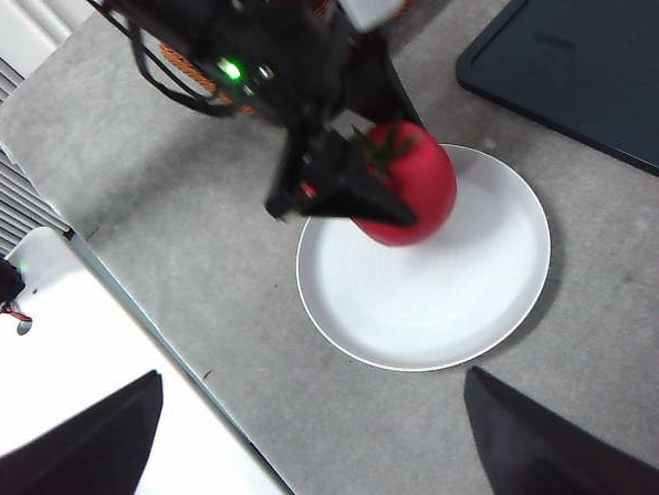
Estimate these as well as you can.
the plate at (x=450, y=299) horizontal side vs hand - right
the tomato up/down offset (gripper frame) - 3 millimetres up
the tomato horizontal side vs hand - right
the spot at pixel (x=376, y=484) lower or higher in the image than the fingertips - lower
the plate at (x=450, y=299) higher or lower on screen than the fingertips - higher
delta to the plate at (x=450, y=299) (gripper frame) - 98 millimetres right, 82 millimetres down, 222 millimetres forward
